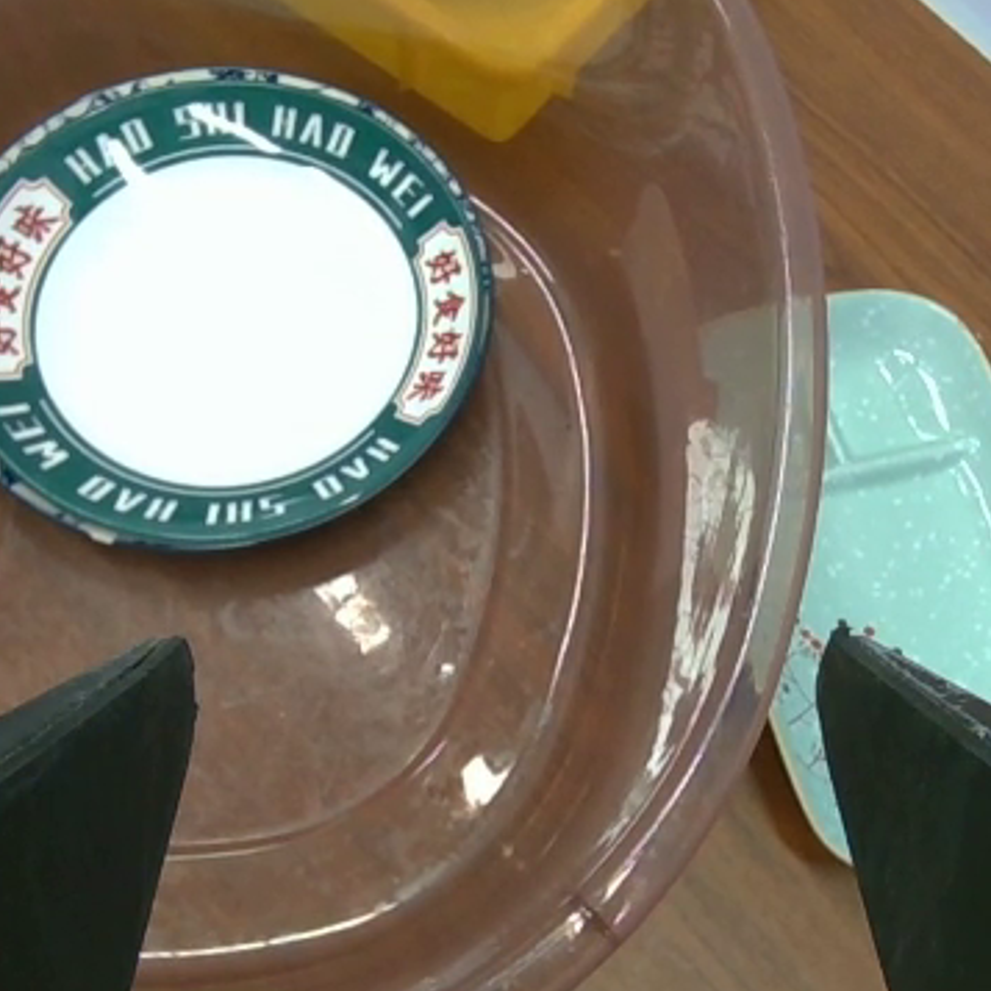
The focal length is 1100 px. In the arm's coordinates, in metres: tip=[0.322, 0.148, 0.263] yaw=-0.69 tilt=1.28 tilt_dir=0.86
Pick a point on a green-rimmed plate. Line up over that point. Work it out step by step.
Green-rimmed plate: at (209, 295)
Where the gripper would land: (457, 862)
Offset right in the picture ≈ -0.102 m
Offset up in the picture ≈ 0.210 m
Picture right, in the arm's axes = (cos(yaw), sin(yaw)) = (cos(-0.69), sin(-0.69)) = (0.771, -0.637)
Picture up, in the arm's axes = (-sin(yaw), cos(yaw)) = (0.637, 0.771)
Move = offset right × picture right + offset up × picture up = -0.102 × (0.771, -0.637) + 0.210 × (0.637, 0.771) = (0.055, 0.227) m
New position = tip + move = (0.322, 0.148) + (0.055, 0.227) = (0.377, 0.375) m
Length of the move = √(0.055² + 0.227²) = 0.234 m
Already lined up (within 0.02 m)? 0.234 ≥ 0.02, so no
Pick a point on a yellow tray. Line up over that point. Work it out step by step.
Yellow tray: at (487, 23)
Where the gripper would land: (457, 862)
Offset right in the picture ≈ 0.004 m
Offset up in the picture ≈ 0.297 m
Picture right, in the arm's axes = (cos(yaw), sin(yaw)) = (cos(-0.69), sin(-0.69)) = (0.771, -0.637)
Picture up, in the arm's axes = (-sin(yaw), cos(yaw)) = (0.637, 0.771)
Move = offset right × picture right + offset up × picture up = 0.004 × (0.771, -0.637) + 0.297 × (0.637, 0.771) = (0.192, 0.226) m
New position = tip + move = (0.322, 0.148) + (0.192, 0.226) = (0.514, 0.374) m
Length of the move = √(0.192² + 0.226²) = 0.297 m
Already lined up (within 0.02 m)? 0.297 ≥ 0.02, so no
